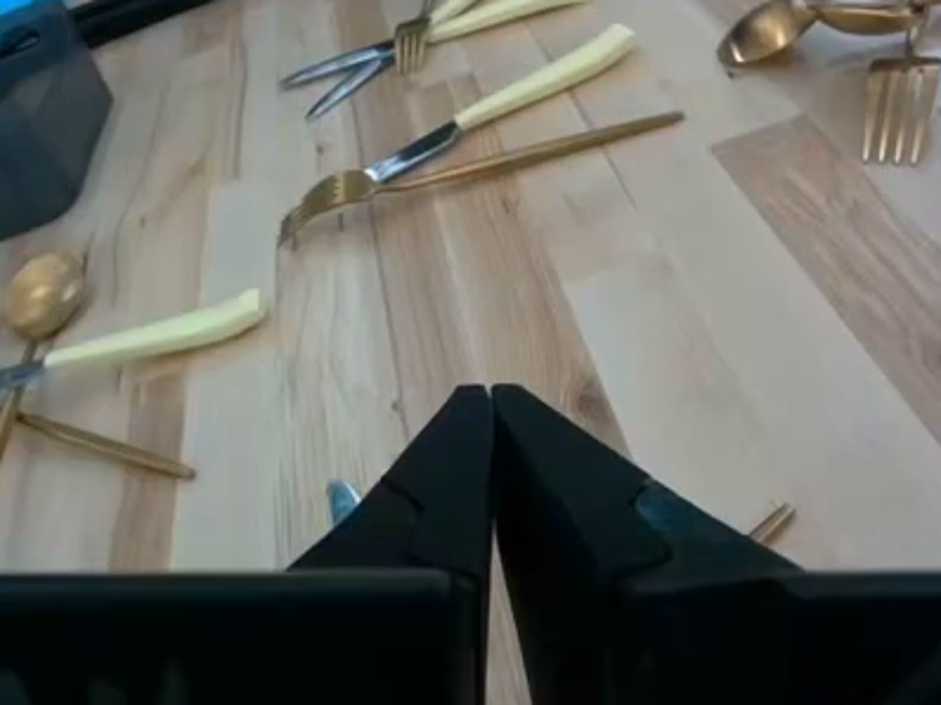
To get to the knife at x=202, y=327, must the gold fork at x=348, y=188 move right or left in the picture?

left

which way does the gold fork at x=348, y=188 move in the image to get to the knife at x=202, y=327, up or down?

down

